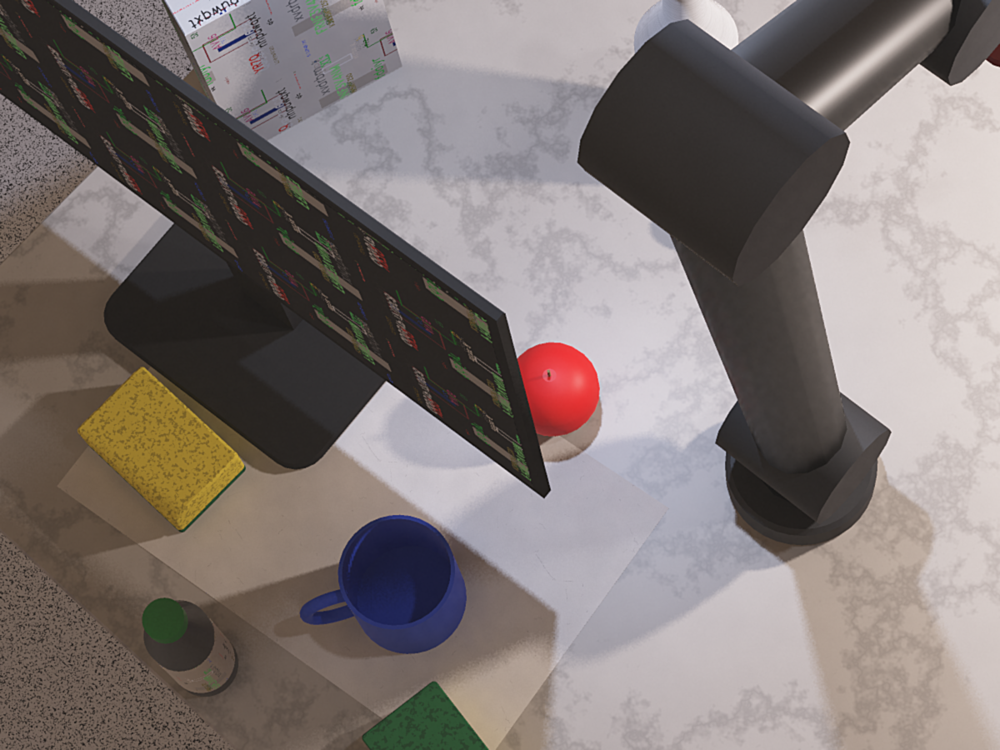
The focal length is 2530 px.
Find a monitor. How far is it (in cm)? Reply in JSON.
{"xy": [270, 259], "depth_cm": 175.5}
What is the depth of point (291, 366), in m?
1.974
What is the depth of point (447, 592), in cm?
183.1
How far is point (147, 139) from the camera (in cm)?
170.1
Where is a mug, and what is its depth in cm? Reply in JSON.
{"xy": [396, 586], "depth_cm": 191.6}
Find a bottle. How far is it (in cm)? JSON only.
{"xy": [189, 647], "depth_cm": 179.4}
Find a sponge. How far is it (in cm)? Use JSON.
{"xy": [162, 449], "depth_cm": 193.5}
